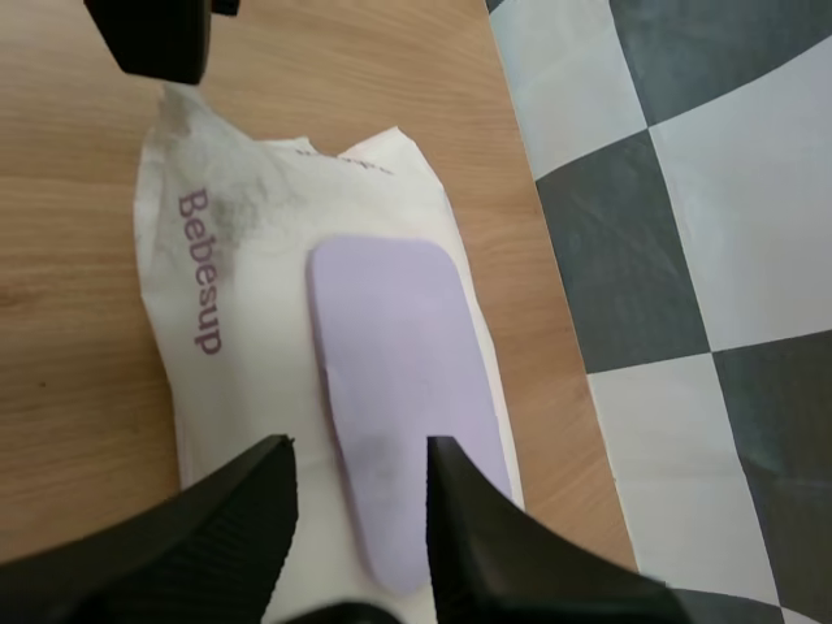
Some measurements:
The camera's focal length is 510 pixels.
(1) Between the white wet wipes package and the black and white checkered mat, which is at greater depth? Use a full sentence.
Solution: Between the white wet wipes package and the black and white checkered mat, the one lying at greater depth is the black and white checkered mat.
